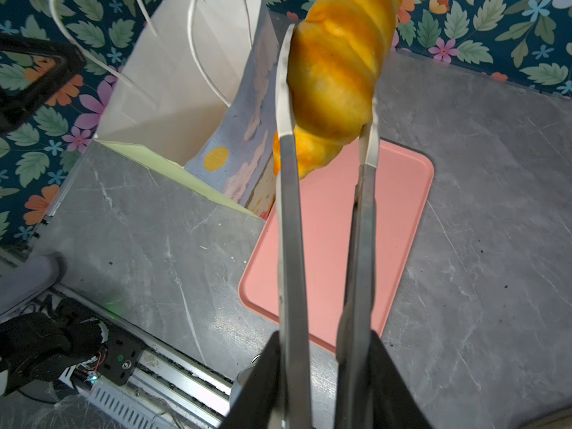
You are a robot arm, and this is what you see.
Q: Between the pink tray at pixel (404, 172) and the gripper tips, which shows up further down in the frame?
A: The gripper tips
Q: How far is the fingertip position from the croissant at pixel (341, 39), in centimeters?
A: 13.3 cm
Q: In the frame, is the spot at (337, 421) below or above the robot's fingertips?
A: Below
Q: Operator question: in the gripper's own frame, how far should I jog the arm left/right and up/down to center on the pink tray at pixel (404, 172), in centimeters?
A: Right: 16.8 cm, down: 8.3 cm
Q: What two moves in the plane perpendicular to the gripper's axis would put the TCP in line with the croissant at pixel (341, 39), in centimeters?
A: Right: 1.1 cm, up: 10.1 cm
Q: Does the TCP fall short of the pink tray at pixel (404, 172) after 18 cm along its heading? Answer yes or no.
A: Yes
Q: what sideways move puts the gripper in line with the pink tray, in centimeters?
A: Right: 16.8 cm
